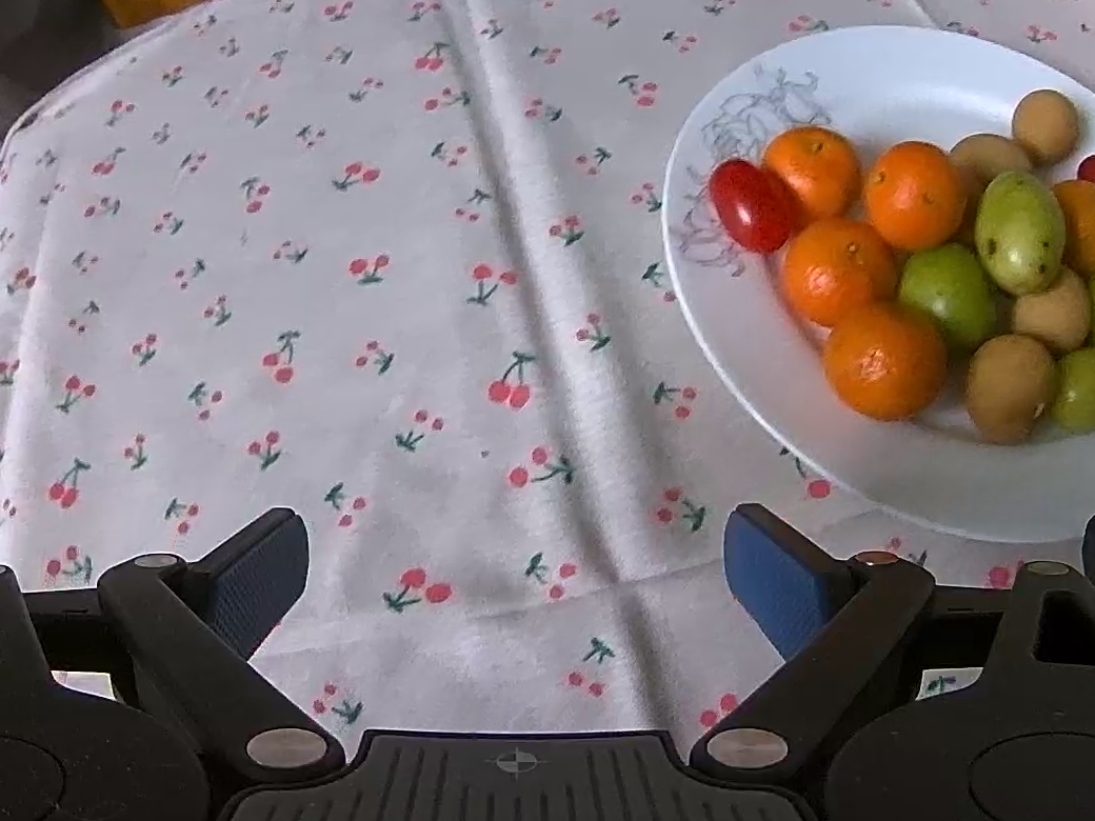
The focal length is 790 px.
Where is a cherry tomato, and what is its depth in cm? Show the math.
Pixel: (755, 207)
Opposite edges: (733, 160), (772, 251)
Apparent span = sqrt((772 - 733)**2 + (251 - 160)**2) = 99 px
Real span ~ 2.9 cm
Depth = focal length * real span / apparent span = 790 * 2.9 / 99 = 23.1 cm
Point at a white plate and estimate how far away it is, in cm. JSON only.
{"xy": [883, 84], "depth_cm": 25.9}
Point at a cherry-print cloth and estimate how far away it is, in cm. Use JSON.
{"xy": [334, 251], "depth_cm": 26.3}
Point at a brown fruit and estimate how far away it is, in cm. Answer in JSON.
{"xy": [1012, 374], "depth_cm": 17.1}
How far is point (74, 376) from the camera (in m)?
0.249
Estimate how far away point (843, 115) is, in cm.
25.6
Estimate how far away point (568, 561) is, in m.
0.196
